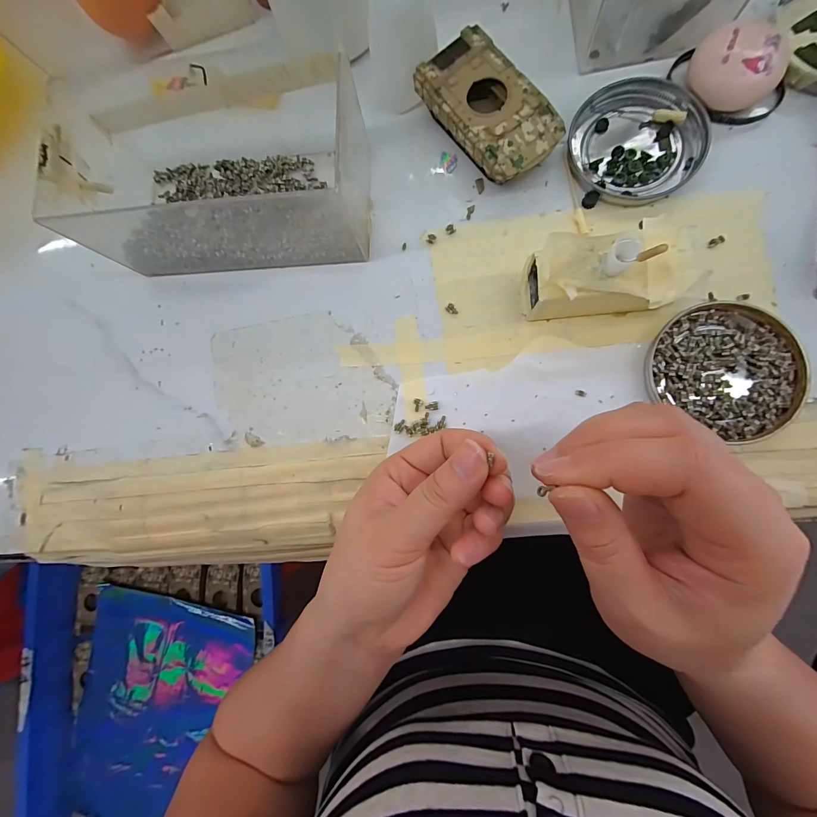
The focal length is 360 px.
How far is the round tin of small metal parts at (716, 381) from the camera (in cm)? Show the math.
Opposite edges: (644, 372), (809, 372)
Physical size ≈ 9.4 cm
Size in pixels = 809 − 644 = 165 px
Distance = focal length × physical size / size in pixels = 360 × 9.4 / 165 = 20.5 cm
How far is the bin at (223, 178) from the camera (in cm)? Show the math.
Opposite edges: (35, 176), (369, 153)
Physical size ≈ 21.6 cm
Size in pixels = √((369 − 35)² + (176 − 153)²) = 335 px
Distance = focal length × physical size / size in pixels = 360 × 21.6 / 335 = 23.2 cm
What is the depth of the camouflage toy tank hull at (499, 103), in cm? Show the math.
Opposite edges: (439, 51), (540, 164)
Physical size ≈ 9.7 cm
Size in pixels = √((540 − 439)² + (164 − 51)²) = 152 px
Distance = focal length × physical size / size in pixels = 360 × 9.7 / 152 = 23.0 cm
